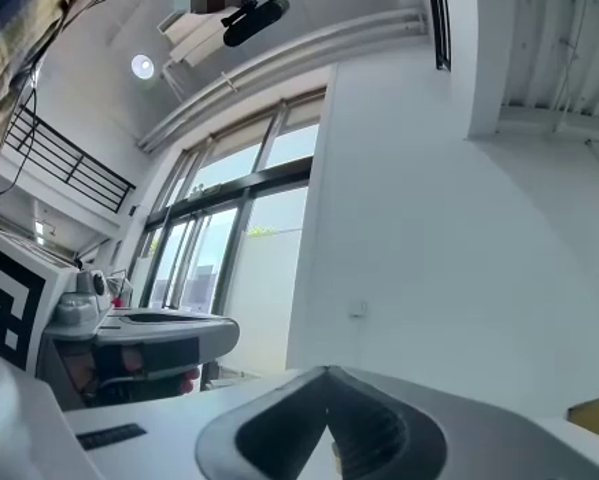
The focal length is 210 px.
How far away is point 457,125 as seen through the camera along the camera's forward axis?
3.980ft

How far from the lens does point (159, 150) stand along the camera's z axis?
4.576 metres

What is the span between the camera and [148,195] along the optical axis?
11.974 ft

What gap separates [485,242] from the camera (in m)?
0.811

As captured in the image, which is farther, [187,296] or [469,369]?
[187,296]

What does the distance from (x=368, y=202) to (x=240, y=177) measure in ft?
5.797

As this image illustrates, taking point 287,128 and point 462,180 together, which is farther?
point 287,128

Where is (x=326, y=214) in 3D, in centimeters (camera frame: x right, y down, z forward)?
(17.6, -16.8, 134.7)

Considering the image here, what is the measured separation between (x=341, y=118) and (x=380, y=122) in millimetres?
402

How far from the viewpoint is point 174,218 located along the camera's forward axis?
9.931 ft

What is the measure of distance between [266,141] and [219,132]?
6.592 feet

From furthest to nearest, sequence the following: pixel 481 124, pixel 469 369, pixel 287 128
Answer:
pixel 287 128 > pixel 481 124 > pixel 469 369

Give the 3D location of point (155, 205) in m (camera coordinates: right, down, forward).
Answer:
(-2.787, -0.710, 3.719)

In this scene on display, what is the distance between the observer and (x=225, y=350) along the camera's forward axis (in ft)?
0.476

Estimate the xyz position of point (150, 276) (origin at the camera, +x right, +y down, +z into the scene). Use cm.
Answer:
(-210.8, 45.9, 263.5)

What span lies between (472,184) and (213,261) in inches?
92.29

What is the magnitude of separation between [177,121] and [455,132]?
5.037 meters

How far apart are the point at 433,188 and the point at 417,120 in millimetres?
750

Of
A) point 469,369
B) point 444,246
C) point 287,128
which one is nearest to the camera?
point 469,369

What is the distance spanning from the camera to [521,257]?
0.685 meters

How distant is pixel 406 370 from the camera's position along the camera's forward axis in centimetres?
74.1

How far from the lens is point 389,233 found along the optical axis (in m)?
1.086

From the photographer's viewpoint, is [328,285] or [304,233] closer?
[328,285]
